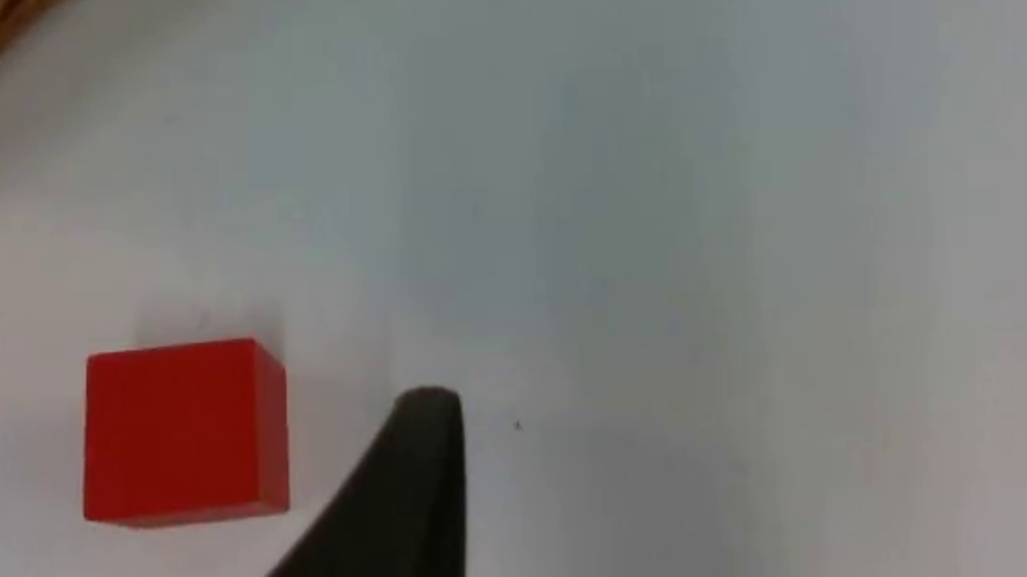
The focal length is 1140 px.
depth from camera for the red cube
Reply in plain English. Depth: 32.9 centimetres.
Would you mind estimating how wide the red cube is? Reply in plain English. About 5.9 centimetres.
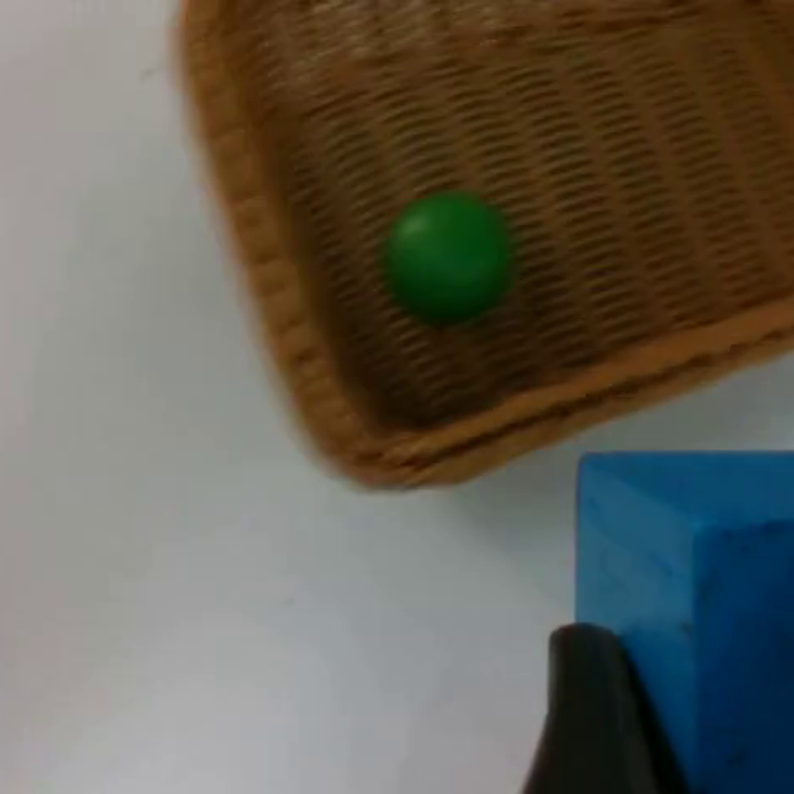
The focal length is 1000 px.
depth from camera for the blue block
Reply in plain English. Depth: 8.9 centimetres.
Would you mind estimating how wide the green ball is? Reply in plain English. About 4.1 centimetres.
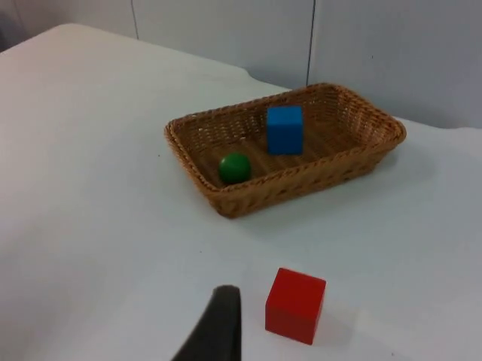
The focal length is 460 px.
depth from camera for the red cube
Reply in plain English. Depth: 43.7 centimetres.
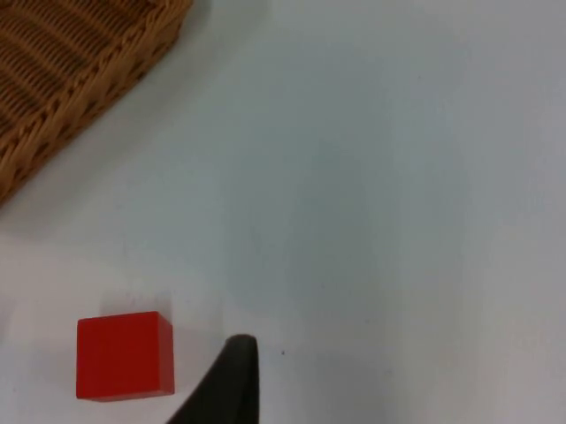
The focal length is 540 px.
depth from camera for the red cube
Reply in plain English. Depth: 32.6 centimetres.
